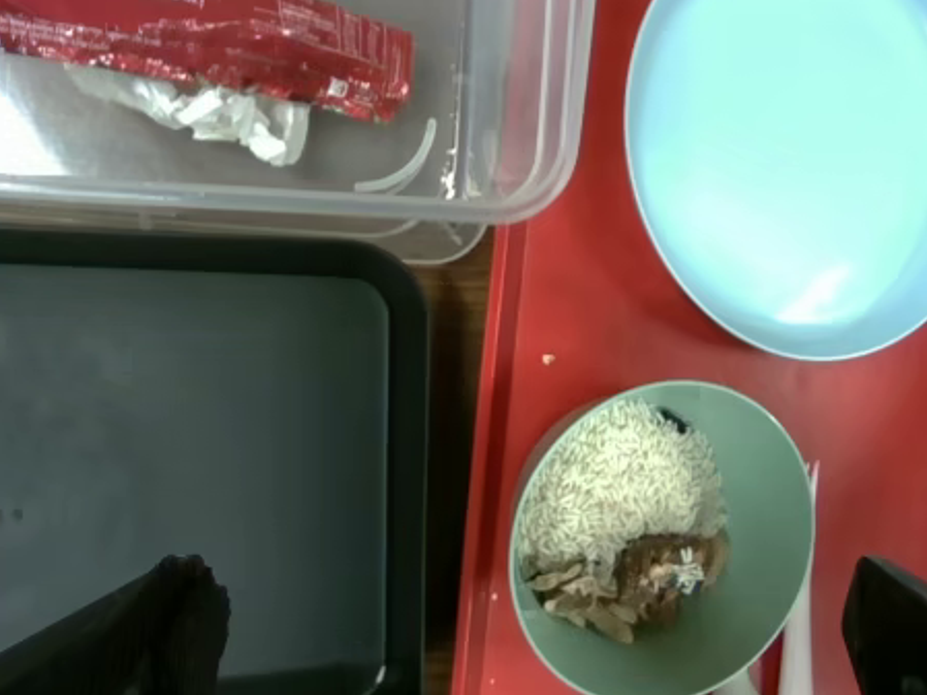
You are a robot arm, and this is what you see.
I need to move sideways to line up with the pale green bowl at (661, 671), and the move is 4.9 centimeters right.
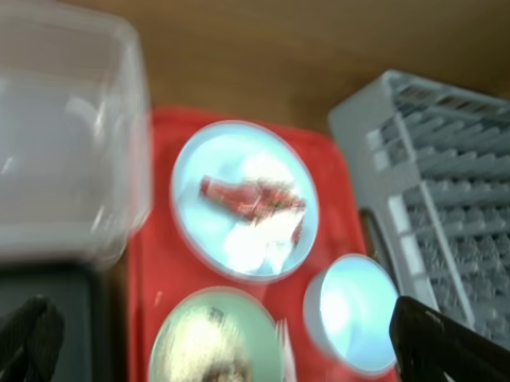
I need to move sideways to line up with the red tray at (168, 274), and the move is 5.6 centimeters left.
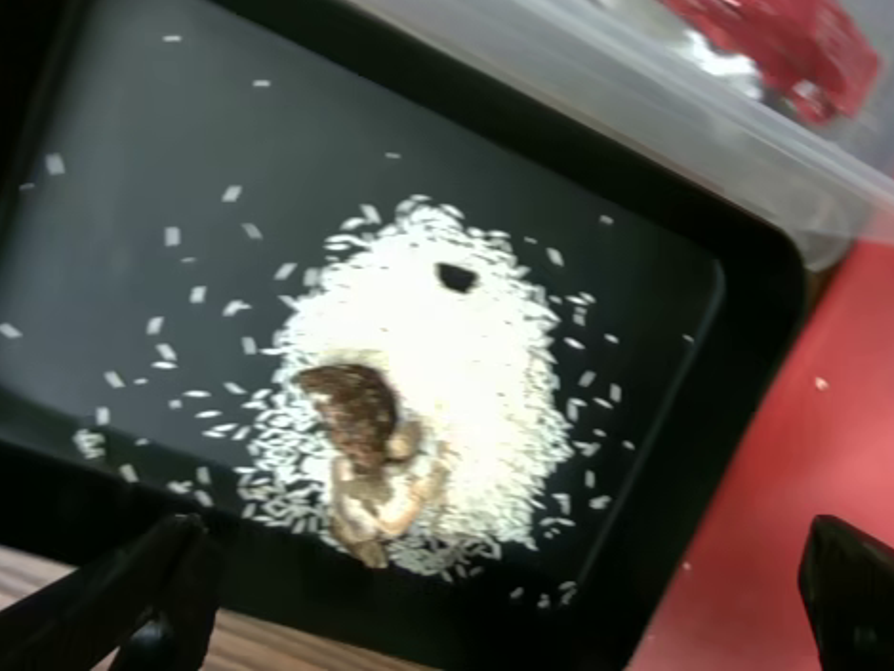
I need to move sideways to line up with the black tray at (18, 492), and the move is 16.2 centimeters left.
